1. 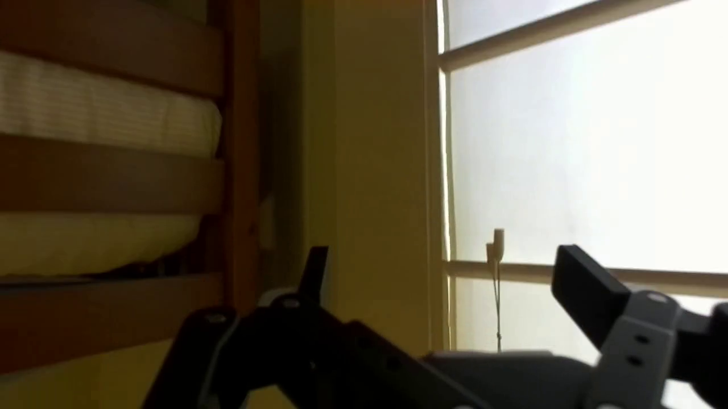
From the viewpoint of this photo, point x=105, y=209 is 17.7 inches away.
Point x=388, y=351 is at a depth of 3.5 inches.
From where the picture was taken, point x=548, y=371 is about 3.6 inches away.
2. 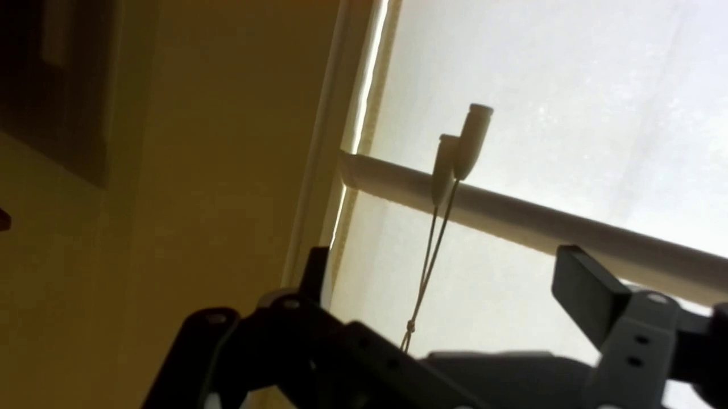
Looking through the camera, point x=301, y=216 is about 9.2 inches away.
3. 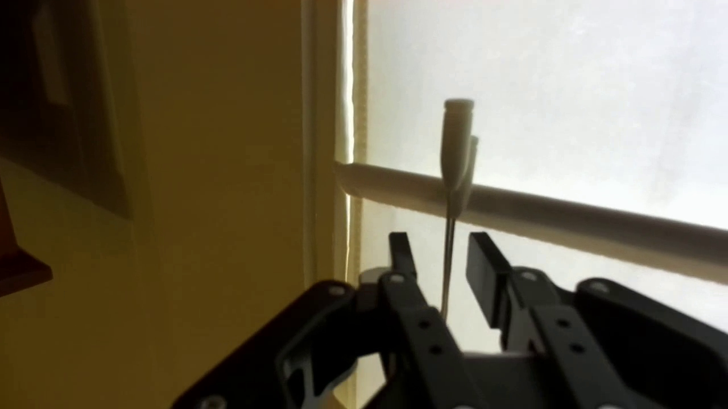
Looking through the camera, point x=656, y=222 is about 5.3 inches away.
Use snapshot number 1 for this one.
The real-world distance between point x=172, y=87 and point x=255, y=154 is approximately 5.0 inches.
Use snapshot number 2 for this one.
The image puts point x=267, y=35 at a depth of 9.3 inches.
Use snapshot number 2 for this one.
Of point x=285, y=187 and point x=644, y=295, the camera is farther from point x=285, y=187.
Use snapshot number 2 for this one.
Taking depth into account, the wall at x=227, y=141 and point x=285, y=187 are 2.2 inches apart.
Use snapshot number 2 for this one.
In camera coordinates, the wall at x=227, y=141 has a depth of 10.3 inches.
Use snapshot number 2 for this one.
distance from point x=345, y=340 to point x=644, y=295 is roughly 3.5 inches
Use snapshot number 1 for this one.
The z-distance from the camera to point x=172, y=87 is 19.3 inches.
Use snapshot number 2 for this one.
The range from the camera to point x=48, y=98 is 15.5 inches.
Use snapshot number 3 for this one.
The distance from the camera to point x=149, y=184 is 12.4 inches.
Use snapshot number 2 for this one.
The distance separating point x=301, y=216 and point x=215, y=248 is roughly 3.1 inches.
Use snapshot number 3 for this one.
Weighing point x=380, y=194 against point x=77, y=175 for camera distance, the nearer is point x=380, y=194.
